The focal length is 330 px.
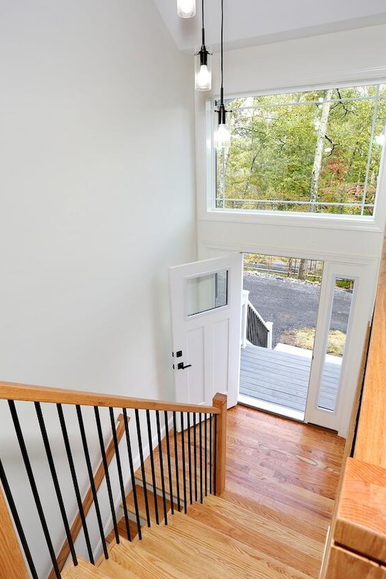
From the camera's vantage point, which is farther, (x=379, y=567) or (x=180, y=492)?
(x=180, y=492)

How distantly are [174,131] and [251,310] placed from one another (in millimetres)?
3872

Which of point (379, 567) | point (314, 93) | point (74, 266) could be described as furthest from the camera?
point (314, 93)

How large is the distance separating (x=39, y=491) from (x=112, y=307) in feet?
4.35

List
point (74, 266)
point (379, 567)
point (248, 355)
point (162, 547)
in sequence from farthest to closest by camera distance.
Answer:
point (248, 355) → point (74, 266) → point (162, 547) → point (379, 567)

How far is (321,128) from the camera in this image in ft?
10.2

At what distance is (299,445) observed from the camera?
12.1 ft

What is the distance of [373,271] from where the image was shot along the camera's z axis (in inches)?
122

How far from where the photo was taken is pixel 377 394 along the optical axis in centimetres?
68

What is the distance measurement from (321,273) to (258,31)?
2.19 meters

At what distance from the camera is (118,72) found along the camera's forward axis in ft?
7.93

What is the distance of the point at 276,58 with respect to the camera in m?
2.98

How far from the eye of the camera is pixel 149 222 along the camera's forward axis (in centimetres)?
299

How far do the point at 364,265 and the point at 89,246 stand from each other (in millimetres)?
2458

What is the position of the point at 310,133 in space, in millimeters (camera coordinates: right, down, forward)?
(1107, -1475, 3151)

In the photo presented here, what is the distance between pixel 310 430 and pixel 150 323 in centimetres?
231

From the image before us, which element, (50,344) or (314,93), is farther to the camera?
(314,93)

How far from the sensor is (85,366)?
8.11 ft

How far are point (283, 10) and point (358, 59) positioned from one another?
2.35 ft

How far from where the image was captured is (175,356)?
3484mm

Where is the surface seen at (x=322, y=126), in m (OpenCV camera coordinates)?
(1.20, -1.51, 3.09)

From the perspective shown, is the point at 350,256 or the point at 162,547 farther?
the point at 350,256

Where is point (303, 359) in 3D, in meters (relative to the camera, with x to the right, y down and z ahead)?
(1.88, 1.19, 5.64)
